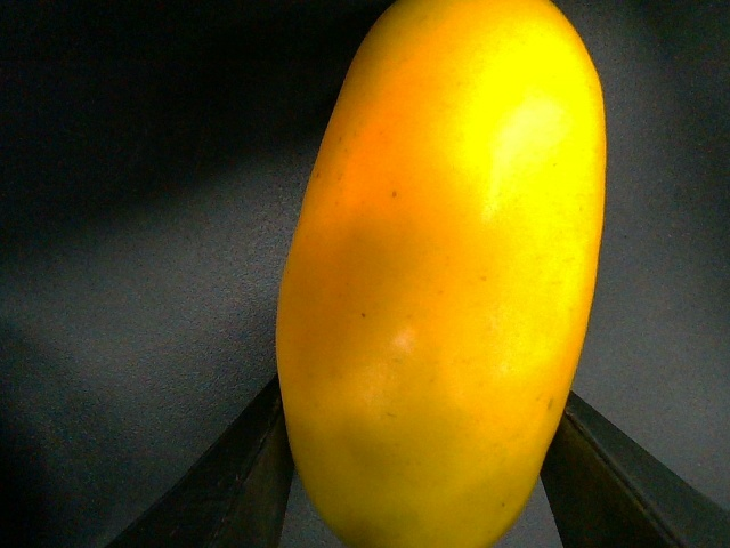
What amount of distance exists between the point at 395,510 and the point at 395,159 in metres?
0.053

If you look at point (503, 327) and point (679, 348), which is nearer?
point (503, 327)

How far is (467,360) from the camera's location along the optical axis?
0.208 ft

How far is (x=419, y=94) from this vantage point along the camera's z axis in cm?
6.4

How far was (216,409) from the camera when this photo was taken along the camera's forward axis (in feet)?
0.398

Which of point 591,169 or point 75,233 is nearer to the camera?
point 591,169

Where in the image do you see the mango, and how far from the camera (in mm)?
(439,275), 62 mm

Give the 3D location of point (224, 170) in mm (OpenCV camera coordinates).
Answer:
(-37, -28, 118)

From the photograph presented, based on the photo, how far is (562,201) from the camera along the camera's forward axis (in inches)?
2.51

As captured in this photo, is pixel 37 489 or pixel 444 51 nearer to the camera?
pixel 444 51

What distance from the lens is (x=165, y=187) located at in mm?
117

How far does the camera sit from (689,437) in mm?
133

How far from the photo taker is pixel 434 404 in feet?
0.210

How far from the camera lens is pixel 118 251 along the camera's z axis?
0.383 ft

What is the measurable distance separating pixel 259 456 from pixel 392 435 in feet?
0.075

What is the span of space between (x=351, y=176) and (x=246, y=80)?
0.068 m

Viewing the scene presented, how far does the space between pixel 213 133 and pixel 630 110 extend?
11.4 cm

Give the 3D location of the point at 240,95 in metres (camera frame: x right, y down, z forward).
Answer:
(-0.032, -0.048, 0.117)
